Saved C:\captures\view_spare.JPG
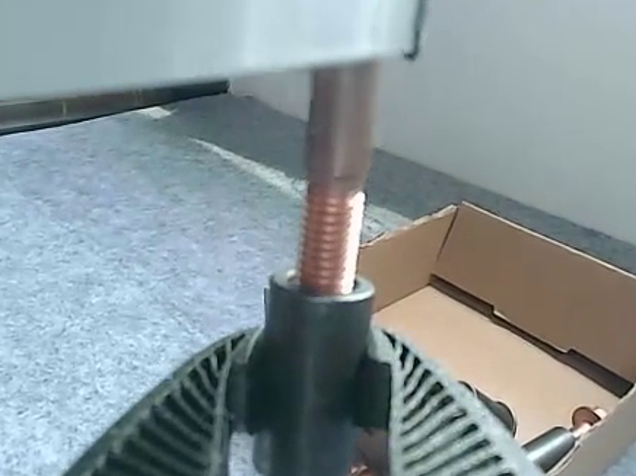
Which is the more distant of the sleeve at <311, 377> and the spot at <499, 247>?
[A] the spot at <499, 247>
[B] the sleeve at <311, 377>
[A] the spot at <499, 247>
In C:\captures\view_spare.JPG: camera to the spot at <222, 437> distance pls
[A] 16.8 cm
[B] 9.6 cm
[B] 9.6 cm
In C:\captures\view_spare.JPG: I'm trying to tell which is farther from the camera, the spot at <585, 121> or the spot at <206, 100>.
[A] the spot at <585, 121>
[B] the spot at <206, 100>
[B] the spot at <206, 100>
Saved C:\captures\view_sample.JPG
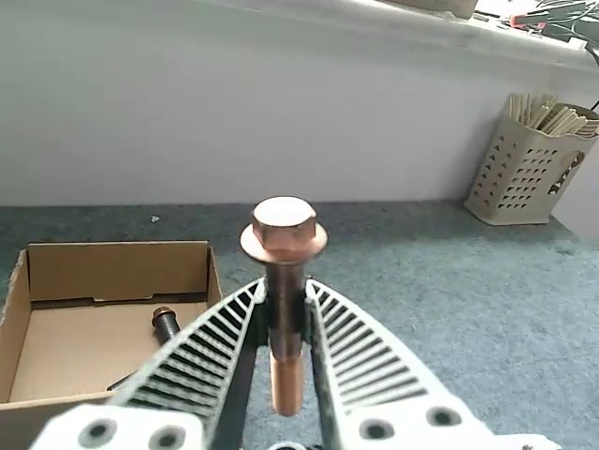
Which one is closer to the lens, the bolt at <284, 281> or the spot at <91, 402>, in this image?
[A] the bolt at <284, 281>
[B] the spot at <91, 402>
[A] the bolt at <284, 281>
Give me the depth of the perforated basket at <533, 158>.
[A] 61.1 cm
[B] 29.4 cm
[A] 61.1 cm
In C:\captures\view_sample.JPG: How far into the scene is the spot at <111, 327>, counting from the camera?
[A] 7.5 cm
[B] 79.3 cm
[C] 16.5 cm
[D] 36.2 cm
[D] 36.2 cm
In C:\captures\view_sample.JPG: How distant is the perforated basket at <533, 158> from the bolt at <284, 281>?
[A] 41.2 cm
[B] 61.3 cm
[B] 61.3 cm
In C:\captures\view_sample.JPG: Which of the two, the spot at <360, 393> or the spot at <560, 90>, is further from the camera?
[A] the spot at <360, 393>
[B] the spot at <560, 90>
[B] the spot at <560, 90>
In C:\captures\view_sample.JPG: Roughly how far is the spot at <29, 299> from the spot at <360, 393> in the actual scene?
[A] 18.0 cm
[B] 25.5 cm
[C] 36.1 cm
[C] 36.1 cm
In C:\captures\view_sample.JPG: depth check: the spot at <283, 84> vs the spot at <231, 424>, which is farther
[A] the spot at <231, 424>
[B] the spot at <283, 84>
[B] the spot at <283, 84>
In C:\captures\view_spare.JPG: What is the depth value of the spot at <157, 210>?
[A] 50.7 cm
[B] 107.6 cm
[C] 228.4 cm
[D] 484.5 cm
[A] 50.7 cm
